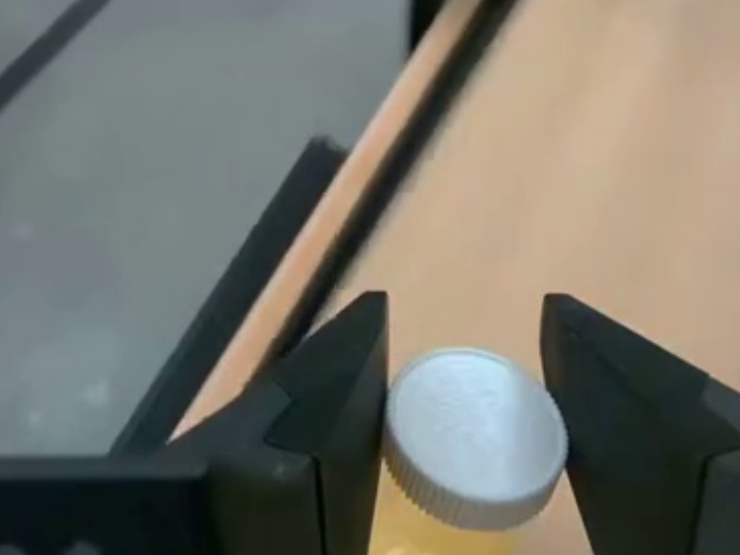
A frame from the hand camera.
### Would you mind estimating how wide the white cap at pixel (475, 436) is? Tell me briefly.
2.5 cm or so.

